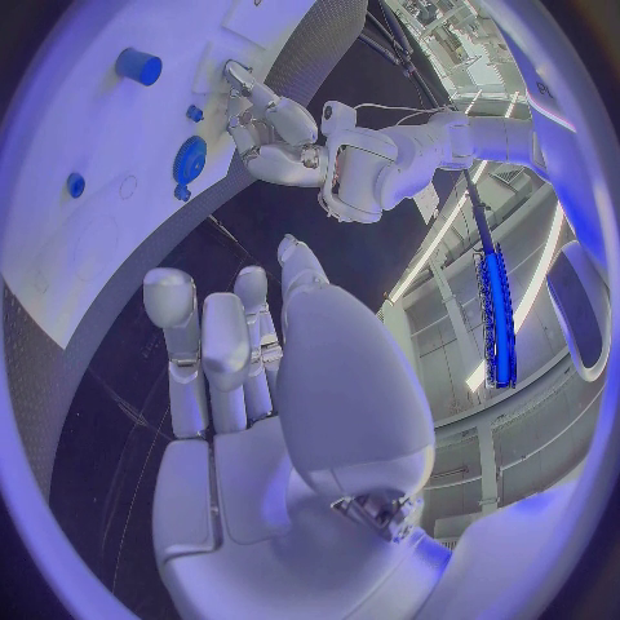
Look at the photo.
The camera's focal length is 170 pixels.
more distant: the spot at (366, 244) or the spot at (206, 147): The spot at (366, 244)
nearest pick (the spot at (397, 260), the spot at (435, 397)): The spot at (397, 260)
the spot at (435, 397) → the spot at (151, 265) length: 340.9 cm
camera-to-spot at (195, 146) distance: 16.9 cm
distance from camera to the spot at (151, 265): 24.8 cm
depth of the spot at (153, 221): 18.8 cm
